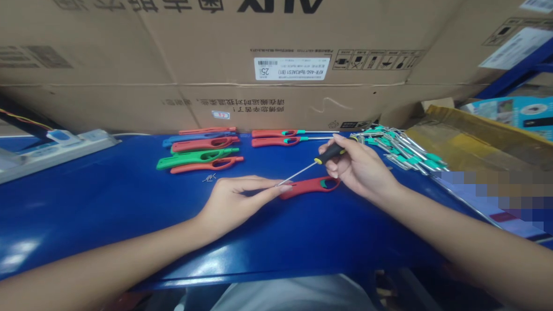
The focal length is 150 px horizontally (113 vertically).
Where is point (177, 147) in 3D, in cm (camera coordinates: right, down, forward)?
(-23.0, -2.5, 34.5)

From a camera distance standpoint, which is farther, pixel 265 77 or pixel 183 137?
pixel 183 137

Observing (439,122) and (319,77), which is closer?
(319,77)

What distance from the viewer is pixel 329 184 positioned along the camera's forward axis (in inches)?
11.78

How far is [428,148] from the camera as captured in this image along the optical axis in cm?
39.7

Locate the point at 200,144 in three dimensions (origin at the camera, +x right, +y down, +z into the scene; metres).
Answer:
(-0.181, -0.035, 0.354)

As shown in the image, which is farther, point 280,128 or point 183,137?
point 280,128

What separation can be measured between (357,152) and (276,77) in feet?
0.847

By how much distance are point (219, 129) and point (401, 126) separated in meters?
0.564

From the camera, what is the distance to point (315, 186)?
0.289m

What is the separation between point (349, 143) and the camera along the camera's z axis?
20.9 centimetres

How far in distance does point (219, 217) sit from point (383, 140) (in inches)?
18.70

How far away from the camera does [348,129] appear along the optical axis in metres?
0.464

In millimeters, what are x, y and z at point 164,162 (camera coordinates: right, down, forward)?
(-231, 19, 307)

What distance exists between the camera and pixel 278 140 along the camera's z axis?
15.95 inches

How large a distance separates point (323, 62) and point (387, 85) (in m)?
0.173

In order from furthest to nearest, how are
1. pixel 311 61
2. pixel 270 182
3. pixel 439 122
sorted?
pixel 439 122 > pixel 311 61 > pixel 270 182

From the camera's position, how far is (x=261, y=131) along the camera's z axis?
0.425 metres

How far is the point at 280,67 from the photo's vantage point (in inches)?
11.50

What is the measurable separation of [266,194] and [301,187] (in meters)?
0.104

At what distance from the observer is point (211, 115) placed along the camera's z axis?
393mm

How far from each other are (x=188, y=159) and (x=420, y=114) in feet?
2.113

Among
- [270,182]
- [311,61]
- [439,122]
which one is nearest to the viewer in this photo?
[270,182]
